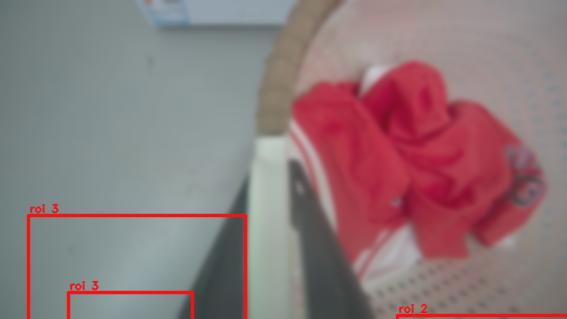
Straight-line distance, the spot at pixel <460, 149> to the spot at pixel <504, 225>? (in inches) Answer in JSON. {"estimate_in": 4.5}
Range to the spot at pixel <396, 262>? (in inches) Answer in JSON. {"estimate_in": 9.7}
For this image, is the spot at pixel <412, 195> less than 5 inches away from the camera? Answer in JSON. {"estimate": false}
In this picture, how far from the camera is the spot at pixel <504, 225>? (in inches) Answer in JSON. {"estimate_in": 8.9}
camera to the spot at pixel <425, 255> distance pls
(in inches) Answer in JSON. {"estimate_in": 9.5}
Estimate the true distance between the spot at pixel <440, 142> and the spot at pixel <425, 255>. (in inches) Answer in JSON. {"estimate_in": 5.2}
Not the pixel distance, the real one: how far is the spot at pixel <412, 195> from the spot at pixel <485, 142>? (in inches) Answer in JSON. {"estimate_in": 3.5}
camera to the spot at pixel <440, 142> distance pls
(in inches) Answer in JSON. {"estimate_in": 8.0}
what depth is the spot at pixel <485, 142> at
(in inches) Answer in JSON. {"estimate_in": 8.3}
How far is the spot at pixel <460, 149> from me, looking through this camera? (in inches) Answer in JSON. {"estimate_in": 8.1}
